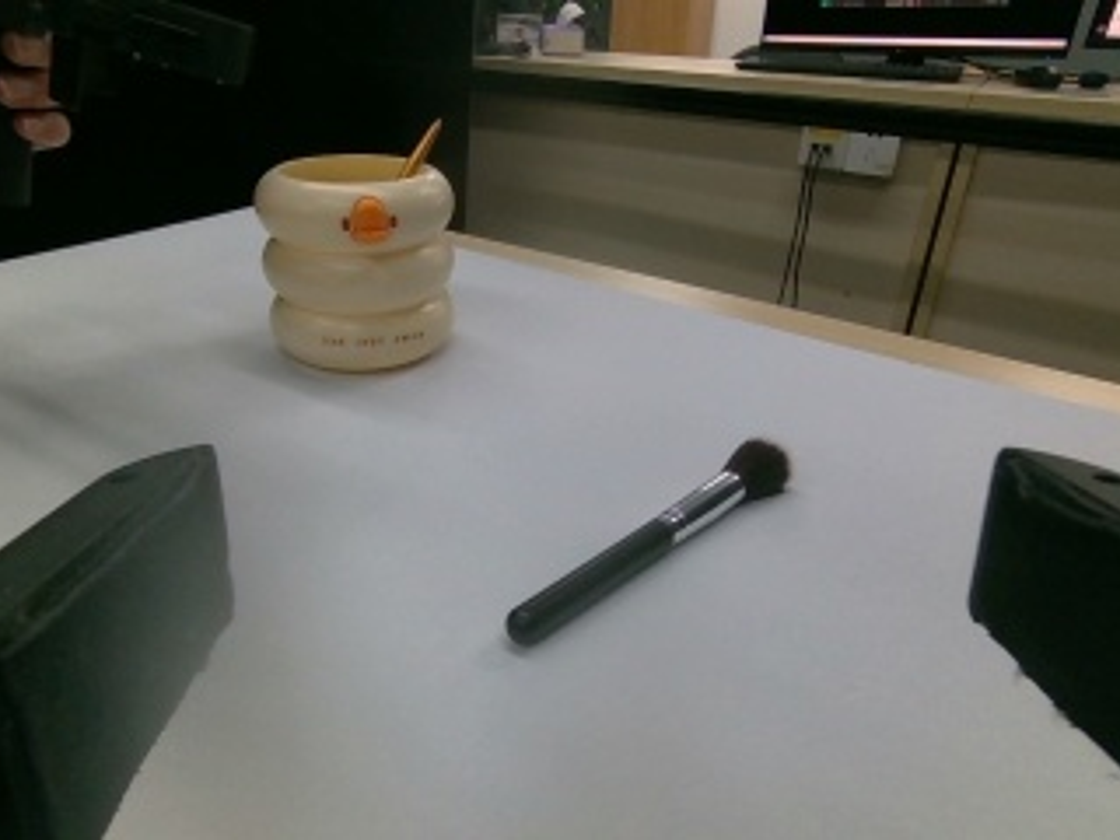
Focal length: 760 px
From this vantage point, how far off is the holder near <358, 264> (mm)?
375 mm
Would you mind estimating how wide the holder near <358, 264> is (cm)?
9.7 cm
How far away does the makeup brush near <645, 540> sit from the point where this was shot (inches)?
10.6 in
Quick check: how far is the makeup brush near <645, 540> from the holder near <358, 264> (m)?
0.202 m
